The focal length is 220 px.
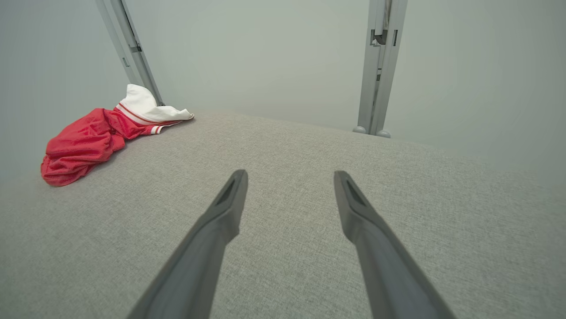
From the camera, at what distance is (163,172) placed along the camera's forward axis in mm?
323

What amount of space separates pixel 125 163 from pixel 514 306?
19.15 inches

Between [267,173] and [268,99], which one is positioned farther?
[268,99]

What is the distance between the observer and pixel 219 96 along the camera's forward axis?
2.933ft

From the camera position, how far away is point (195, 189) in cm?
28.2

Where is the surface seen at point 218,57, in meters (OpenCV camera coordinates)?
(-0.231, -0.363, 0.795)

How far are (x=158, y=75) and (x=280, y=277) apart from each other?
1.113m

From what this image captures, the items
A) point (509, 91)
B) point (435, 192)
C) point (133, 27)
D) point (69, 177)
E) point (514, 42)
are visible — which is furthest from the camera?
point (133, 27)

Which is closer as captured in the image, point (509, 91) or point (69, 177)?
point (69, 177)

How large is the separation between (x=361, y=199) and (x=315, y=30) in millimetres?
623

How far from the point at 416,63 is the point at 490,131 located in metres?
0.246

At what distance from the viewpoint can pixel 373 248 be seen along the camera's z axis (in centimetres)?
6.9

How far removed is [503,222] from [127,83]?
1181 mm

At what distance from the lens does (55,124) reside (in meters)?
0.719

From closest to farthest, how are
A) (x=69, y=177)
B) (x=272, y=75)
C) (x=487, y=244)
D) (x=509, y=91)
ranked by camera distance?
(x=487, y=244) < (x=69, y=177) < (x=509, y=91) < (x=272, y=75)

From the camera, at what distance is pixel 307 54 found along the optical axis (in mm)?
635

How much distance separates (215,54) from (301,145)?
63.1 cm

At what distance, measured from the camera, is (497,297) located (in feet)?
0.494

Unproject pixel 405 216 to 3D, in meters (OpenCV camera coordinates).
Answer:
(0.124, 0.060, 0.217)

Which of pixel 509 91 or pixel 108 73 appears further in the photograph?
pixel 108 73

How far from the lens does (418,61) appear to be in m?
0.517

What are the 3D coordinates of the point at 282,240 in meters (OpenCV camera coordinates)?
(0.001, 0.079, 0.208)

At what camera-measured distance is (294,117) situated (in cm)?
76.9
